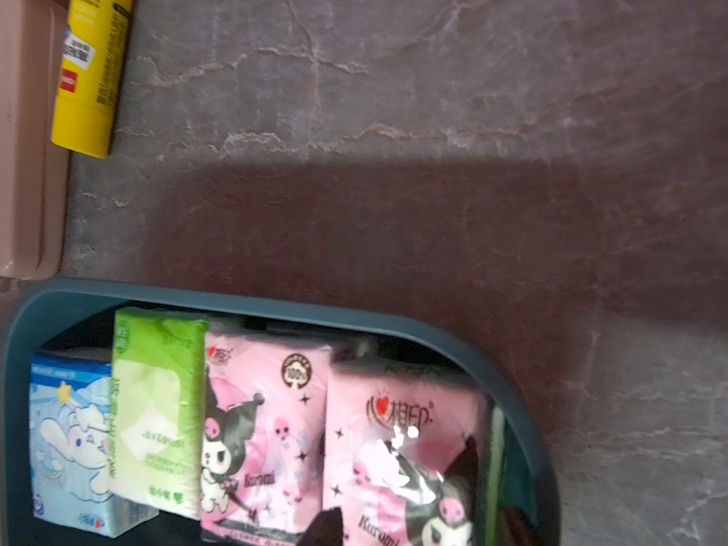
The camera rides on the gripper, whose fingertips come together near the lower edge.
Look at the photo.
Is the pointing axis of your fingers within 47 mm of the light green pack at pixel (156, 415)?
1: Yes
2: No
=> 2: No
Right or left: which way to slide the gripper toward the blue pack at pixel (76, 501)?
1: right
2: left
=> 2: left
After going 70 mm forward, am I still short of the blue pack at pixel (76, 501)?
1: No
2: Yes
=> 1: No
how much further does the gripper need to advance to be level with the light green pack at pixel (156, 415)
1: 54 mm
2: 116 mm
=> 1: 54 mm
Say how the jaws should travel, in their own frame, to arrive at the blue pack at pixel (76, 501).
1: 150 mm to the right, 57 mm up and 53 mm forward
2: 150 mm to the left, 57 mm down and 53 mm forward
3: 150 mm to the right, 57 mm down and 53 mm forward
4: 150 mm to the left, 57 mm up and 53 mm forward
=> 2: 150 mm to the left, 57 mm down and 53 mm forward
